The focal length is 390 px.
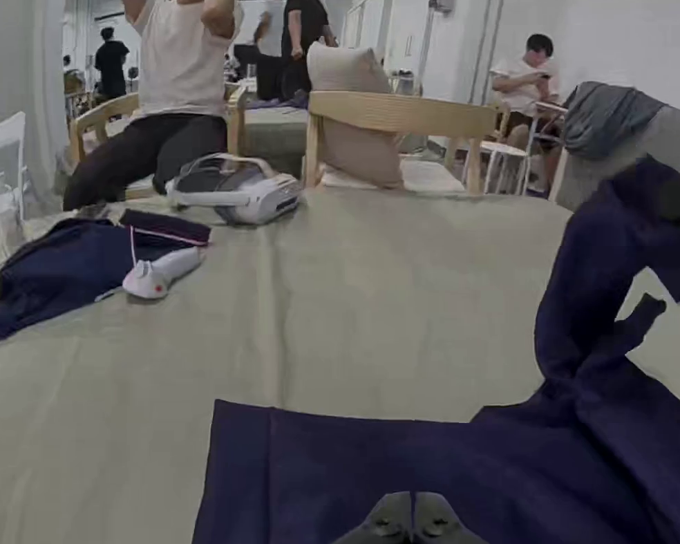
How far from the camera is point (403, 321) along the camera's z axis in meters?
0.49

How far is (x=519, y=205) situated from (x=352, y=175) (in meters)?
0.47

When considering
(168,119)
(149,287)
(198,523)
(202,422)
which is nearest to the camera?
(198,523)

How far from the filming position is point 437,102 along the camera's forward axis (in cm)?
89.5

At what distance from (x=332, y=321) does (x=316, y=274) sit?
0.12 m

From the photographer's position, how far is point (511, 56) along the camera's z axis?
316.5 centimetres

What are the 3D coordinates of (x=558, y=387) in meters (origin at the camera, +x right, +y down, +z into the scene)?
(0.201, 0.104, 0.314)

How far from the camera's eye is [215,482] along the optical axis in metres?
0.27

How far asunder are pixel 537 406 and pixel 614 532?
14.0cm

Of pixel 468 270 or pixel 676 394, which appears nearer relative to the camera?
pixel 676 394

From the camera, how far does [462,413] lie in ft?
1.17

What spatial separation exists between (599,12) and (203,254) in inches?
127.85

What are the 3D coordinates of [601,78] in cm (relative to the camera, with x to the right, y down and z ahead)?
(180.1, -152.2, 225.3)

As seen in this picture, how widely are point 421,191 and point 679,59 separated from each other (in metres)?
2.11

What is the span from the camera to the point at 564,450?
0.913ft

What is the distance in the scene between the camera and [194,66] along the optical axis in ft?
3.93

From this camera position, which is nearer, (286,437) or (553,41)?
(286,437)

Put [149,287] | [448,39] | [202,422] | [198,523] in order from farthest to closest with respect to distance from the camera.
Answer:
[448,39]
[149,287]
[202,422]
[198,523]

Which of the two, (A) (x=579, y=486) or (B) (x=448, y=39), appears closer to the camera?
(A) (x=579, y=486)

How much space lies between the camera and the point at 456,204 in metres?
0.94

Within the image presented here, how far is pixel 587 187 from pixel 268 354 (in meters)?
0.97

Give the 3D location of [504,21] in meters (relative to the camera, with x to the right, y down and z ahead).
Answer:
(1.379, -2.410, 3.022)

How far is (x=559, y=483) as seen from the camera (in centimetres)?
25.6
